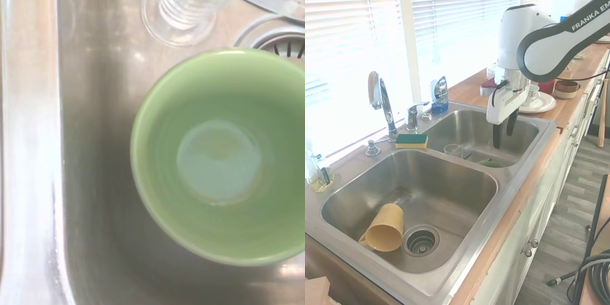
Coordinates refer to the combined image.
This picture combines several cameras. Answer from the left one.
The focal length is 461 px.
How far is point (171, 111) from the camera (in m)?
0.35
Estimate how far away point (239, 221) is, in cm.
36.4
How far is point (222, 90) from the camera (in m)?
0.36
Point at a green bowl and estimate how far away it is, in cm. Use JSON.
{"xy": [241, 157], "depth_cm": 39.6}
